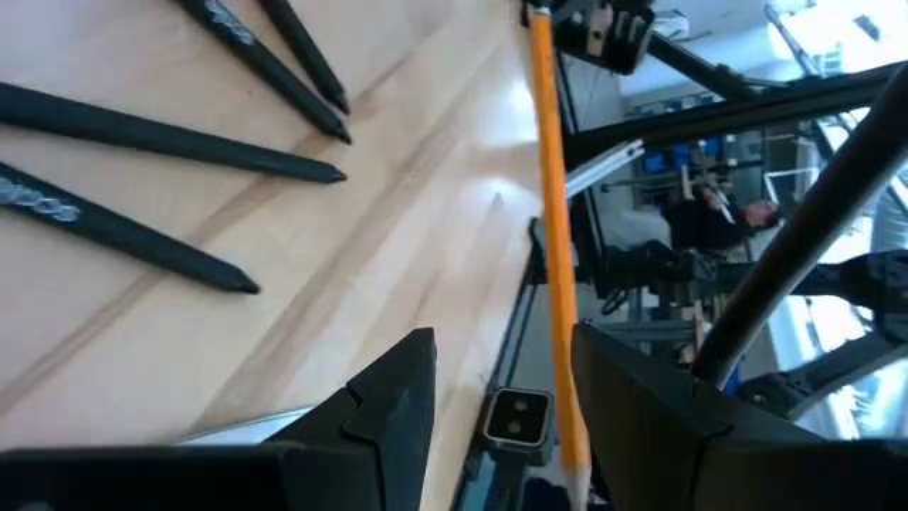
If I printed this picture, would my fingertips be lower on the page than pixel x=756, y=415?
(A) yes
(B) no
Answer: (B)
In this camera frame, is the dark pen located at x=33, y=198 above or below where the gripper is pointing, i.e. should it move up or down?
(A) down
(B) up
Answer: (B)
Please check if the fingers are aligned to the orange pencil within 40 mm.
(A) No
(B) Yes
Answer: (B)
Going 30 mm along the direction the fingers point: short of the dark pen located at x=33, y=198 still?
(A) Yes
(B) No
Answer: (B)
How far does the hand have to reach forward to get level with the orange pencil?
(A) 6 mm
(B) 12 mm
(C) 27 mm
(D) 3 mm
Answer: (C)
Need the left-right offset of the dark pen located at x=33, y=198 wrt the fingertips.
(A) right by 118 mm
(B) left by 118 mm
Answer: (B)
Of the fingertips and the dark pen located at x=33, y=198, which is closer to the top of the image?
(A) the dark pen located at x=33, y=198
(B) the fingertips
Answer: (A)
